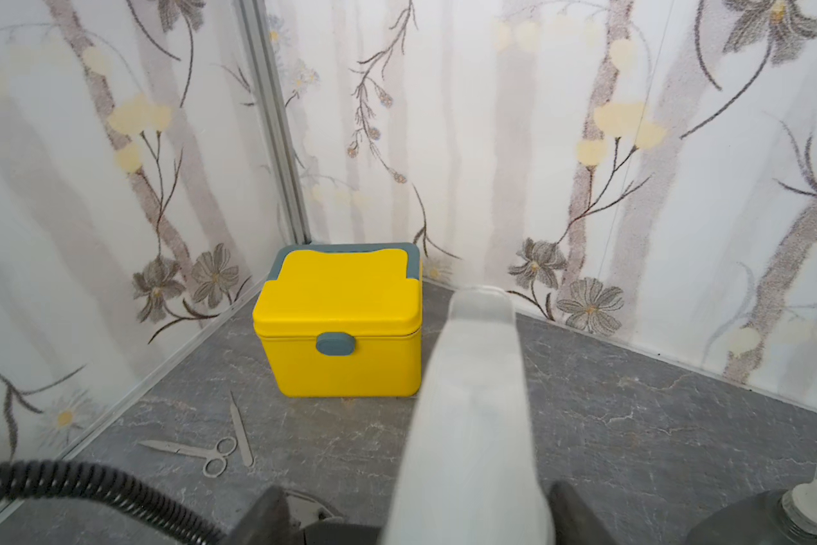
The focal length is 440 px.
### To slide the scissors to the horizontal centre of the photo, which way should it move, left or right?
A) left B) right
B)

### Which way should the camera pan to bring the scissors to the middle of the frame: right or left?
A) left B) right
A)

